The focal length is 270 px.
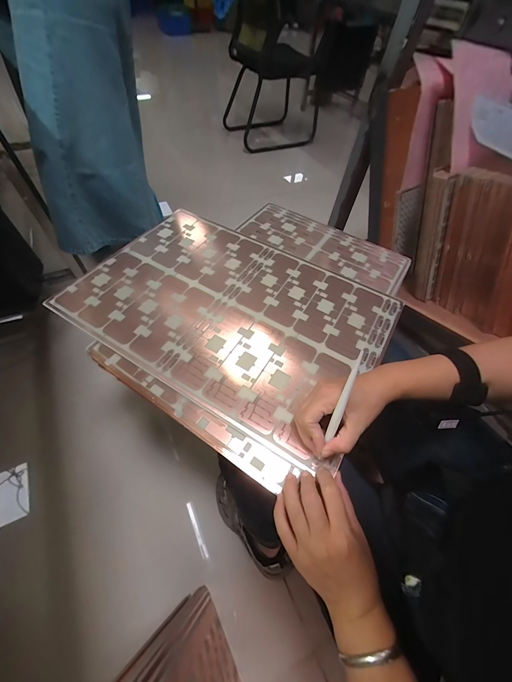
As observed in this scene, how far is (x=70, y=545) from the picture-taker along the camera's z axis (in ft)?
2.179

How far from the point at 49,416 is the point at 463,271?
46.64 inches

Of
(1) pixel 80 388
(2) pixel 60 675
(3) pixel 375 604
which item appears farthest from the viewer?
(1) pixel 80 388

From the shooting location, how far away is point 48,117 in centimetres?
55.4

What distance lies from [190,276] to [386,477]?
492 millimetres

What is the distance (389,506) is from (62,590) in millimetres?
735

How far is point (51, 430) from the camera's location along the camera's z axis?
0.801 metres

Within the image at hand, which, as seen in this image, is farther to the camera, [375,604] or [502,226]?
[502,226]

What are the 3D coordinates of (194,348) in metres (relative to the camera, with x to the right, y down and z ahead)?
(-0.093, 0.011, 0.414)

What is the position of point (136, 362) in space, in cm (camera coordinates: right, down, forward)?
(-17.5, 3.1, 39.9)

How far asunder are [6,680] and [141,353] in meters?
0.675

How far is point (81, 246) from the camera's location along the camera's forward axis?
2.265 ft

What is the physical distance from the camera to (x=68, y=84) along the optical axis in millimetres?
546

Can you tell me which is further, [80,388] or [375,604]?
[80,388]

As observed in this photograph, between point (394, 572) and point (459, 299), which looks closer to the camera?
point (394, 572)

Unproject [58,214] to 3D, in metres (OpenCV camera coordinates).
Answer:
(-0.469, -0.301, 0.650)

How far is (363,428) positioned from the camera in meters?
0.310

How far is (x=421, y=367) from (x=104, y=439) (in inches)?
33.40

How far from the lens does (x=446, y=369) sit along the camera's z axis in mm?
322

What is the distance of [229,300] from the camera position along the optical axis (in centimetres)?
46.9

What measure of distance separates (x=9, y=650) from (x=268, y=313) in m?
0.805

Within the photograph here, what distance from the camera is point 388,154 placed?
0.627 metres

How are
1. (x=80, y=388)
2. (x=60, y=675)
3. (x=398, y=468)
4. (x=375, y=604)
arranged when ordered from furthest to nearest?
1. (x=80, y=388)
2. (x=60, y=675)
3. (x=398, y=468)
4. (x=375, y=604)
